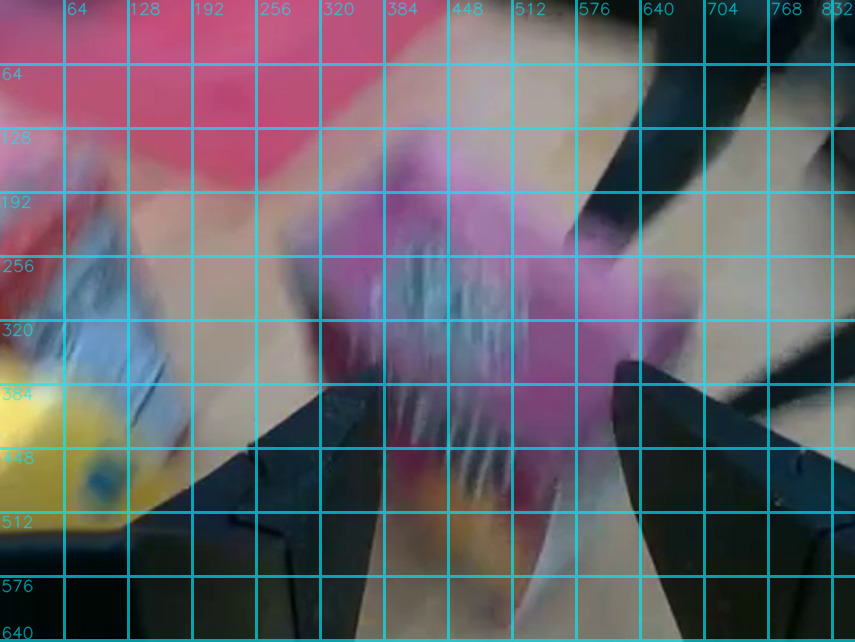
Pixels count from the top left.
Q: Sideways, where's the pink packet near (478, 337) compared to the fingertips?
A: Left by 2 millimeters
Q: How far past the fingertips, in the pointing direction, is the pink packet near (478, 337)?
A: 16 millimeters
